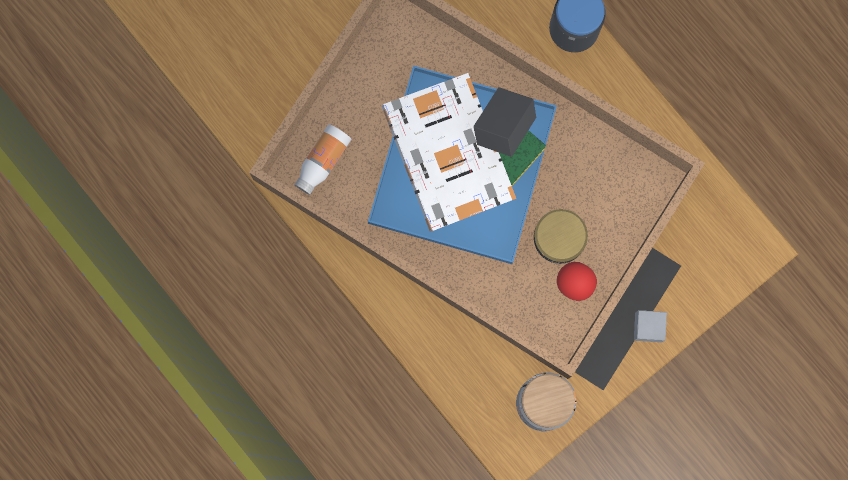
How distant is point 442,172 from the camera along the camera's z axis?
2829 millimetres

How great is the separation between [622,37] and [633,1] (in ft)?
0.27

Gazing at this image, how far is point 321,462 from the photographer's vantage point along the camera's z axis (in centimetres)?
364.5

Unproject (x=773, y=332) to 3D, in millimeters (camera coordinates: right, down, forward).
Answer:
(716, 190, 3684)

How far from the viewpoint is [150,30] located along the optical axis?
294.5 cm

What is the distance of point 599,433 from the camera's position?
3.66 m

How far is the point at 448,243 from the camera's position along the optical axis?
2872mm

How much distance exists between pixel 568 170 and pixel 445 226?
0.721 ft

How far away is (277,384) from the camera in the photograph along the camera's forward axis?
3.67 meters

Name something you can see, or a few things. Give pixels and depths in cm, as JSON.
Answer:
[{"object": "book", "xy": [447, 152], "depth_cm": 283.3}]

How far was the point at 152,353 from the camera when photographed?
8.025ft

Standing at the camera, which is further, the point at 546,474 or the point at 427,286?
the point at 546,474

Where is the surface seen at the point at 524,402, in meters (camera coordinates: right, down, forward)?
(0.154, 0.249, 2.758)

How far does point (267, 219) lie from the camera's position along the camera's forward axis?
3.71 metres

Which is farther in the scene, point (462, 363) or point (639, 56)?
point (639, 56)

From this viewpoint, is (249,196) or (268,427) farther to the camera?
(249,196)

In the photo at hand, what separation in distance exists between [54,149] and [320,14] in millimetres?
997

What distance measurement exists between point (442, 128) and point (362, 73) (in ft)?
0.62
